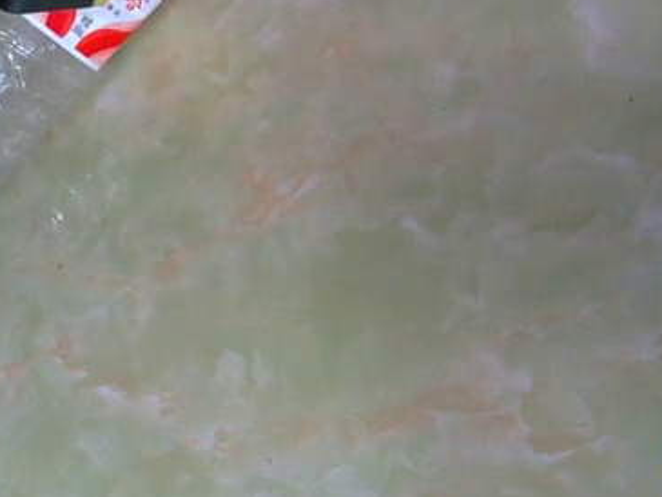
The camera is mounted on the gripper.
* **range to the spot at <481, 474>:** 22.6 cm.
* **camera-to-spot at <356, 33> distance:** 29.7 cm.
* **the spot at <231, 38> camera depth:** 32.8 cm.
* **the spot at <164, 236> to the spot at <280, 363> dist:** 8.4 cm.
* **camera range to the spot at <280, 363>:** 26.7 cm.
* **distance from camera to the spot at <164, 236>:** 30.9 cm.
* **Euclidean the spot at <231, 38>–the spot at <9, 173>:** 14.3 cm.
